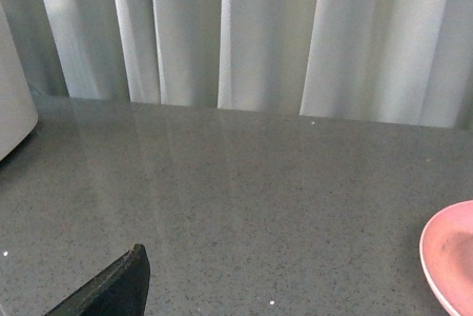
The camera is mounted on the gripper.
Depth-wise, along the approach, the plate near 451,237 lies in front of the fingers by 29.1 centimeters.
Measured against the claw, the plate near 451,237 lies right.
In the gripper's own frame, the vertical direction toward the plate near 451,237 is down.
